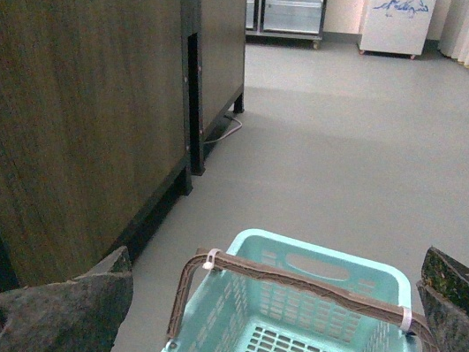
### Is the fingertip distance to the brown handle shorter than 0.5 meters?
yes

